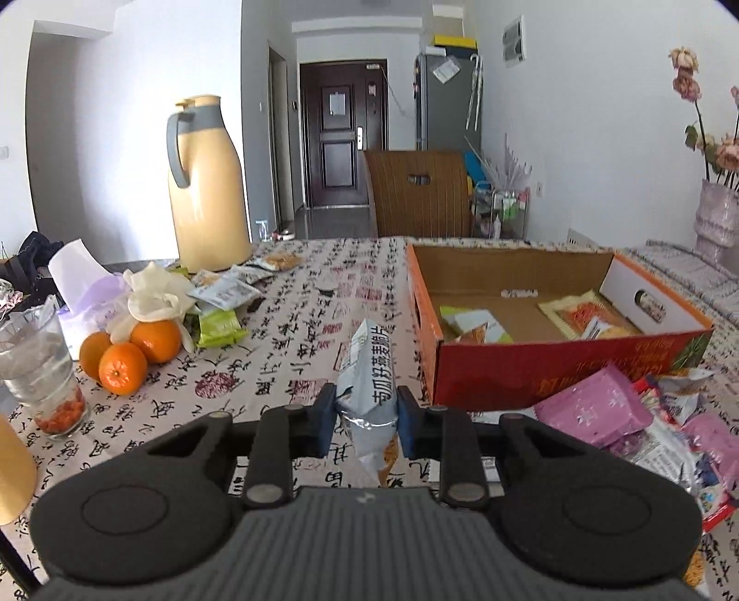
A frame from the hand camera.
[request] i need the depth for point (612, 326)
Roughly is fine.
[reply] 28 centimetres
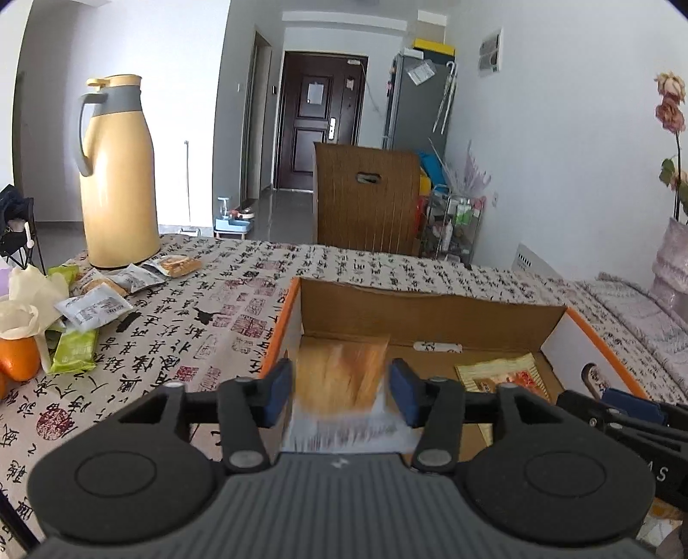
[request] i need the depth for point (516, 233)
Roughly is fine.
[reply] 146 centimetres
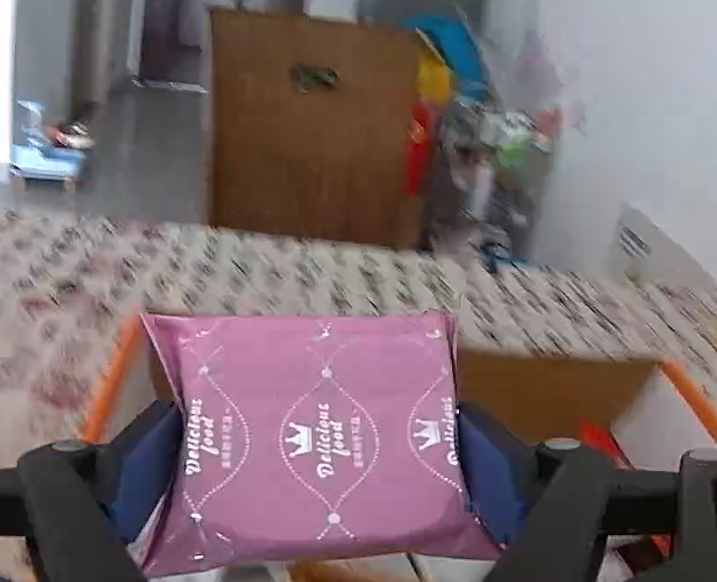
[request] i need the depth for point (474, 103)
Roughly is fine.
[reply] 215 centimetres
